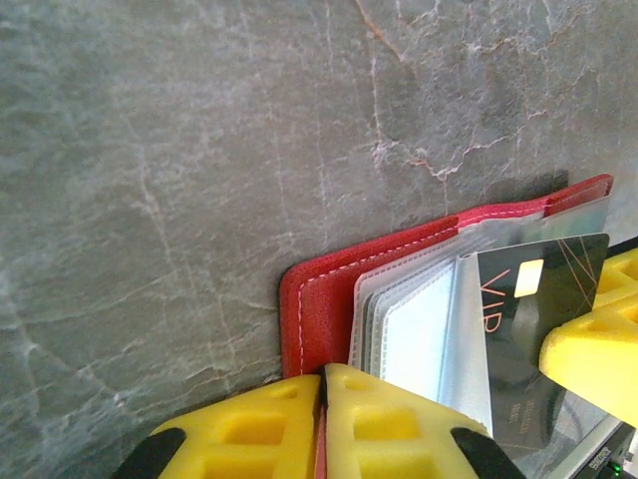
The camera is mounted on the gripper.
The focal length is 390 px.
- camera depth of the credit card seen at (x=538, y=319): 117 millimetres
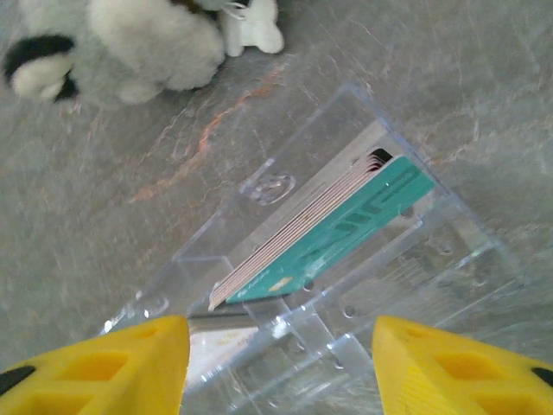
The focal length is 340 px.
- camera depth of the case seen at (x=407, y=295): 196 millimetres
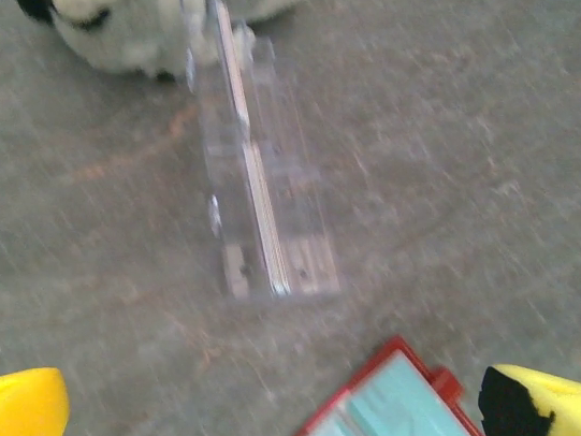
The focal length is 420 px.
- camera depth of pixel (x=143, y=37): 288 millimetres
